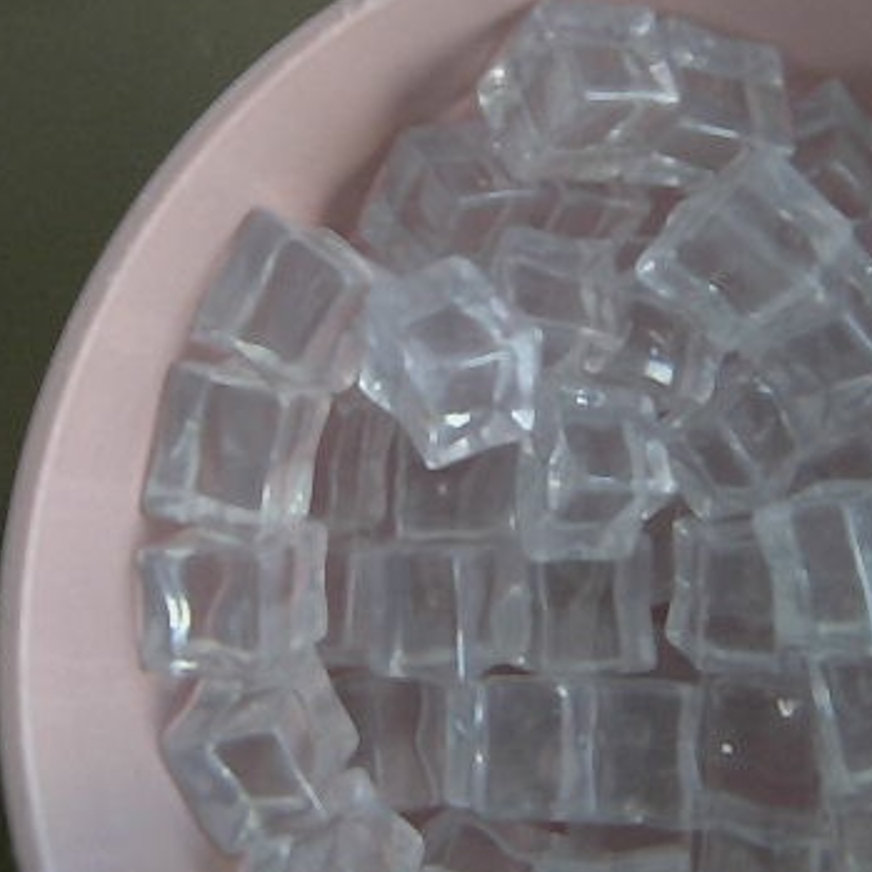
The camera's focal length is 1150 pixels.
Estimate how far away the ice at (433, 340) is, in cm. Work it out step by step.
Actual size ~ 3.4 cm
Edges: (382, 283), (520, 438)
Apparent size = sqrt((520 - 382)**2 + (438 - 283)**2) = 208 px
Depth = focal length * actual size / apparent size = 1150 * 3.4 / 208 = 18.8 cm
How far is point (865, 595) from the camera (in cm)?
19.2
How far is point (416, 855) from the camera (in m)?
0.189
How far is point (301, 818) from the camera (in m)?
0.178
